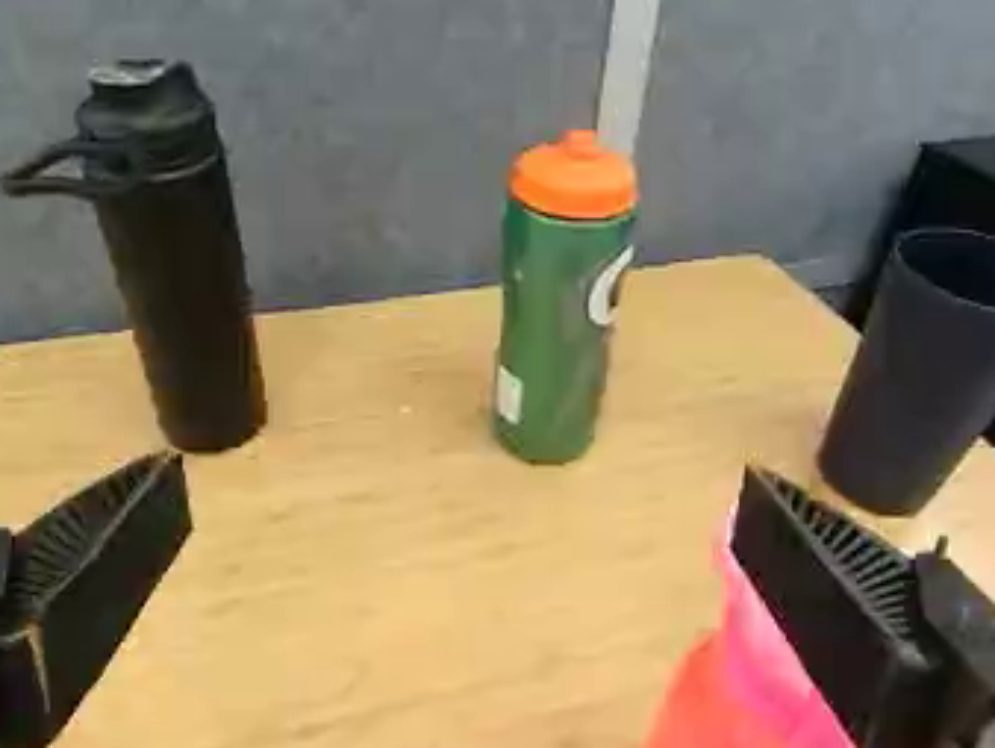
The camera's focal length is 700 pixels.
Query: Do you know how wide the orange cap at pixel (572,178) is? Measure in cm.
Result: About 6.6 cm, judging by the image.
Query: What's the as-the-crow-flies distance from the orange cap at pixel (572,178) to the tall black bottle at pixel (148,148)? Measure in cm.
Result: I get 21.8 cm.
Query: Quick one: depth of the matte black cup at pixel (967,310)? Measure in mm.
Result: Close to 355 mm.
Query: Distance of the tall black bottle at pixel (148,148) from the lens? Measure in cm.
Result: Depth: 35.2 cm.
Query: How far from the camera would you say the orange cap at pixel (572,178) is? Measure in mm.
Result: Around 374 mm.
